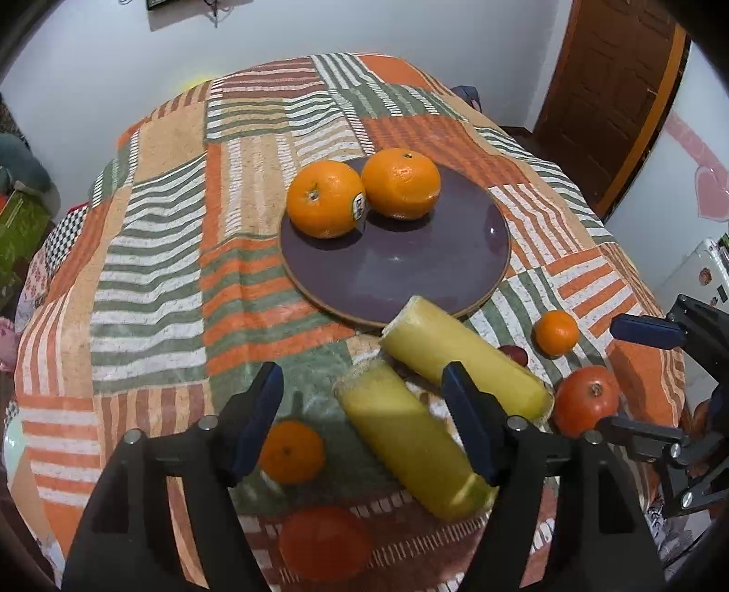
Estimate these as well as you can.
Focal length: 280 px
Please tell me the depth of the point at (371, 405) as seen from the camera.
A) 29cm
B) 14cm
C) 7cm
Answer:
B)
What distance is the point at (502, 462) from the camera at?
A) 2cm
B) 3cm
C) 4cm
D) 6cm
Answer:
D)
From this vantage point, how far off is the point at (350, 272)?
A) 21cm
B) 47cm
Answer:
A)
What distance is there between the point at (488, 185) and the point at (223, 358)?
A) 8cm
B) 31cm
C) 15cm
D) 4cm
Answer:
B)
